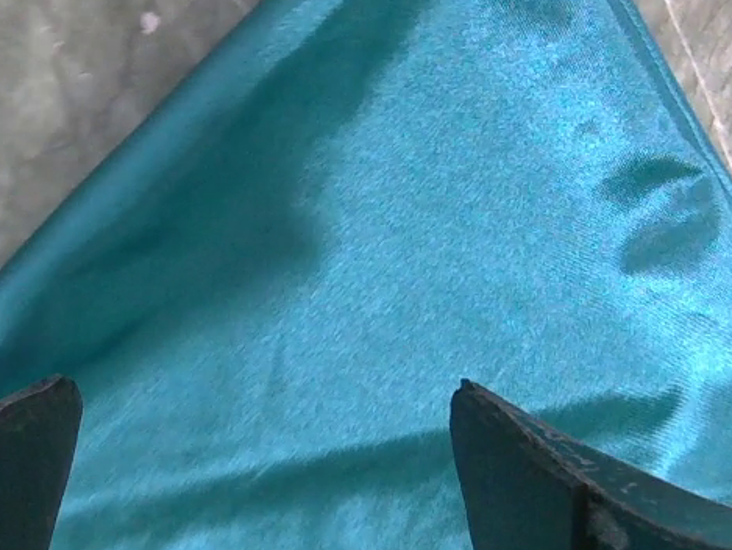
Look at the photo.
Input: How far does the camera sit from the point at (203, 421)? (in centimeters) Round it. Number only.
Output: 18
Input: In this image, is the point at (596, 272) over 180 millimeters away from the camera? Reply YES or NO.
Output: YES
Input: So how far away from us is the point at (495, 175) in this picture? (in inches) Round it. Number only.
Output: 8
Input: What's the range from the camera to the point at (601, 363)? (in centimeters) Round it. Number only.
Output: 24
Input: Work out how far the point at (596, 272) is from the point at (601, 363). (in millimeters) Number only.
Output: 34
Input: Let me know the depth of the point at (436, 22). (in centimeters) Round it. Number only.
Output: 18
